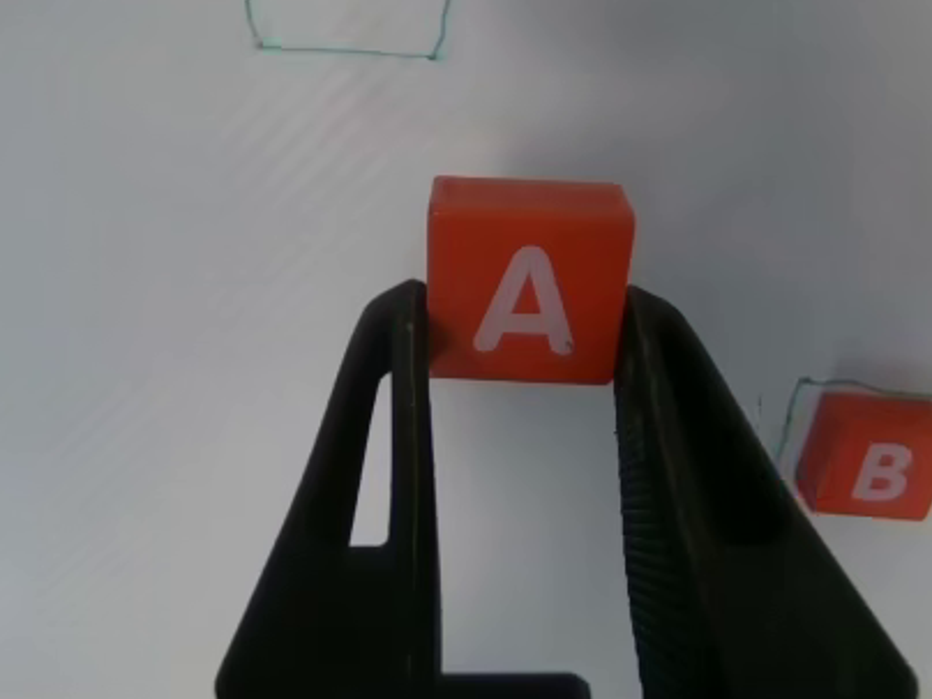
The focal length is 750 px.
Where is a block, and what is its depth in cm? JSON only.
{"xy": [529, 238], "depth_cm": 10.9}
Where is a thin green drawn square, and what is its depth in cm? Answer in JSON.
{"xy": [264, 44], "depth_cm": 16.1}
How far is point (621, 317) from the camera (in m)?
0.11
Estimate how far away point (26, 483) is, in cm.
22.2
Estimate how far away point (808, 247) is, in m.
0.18
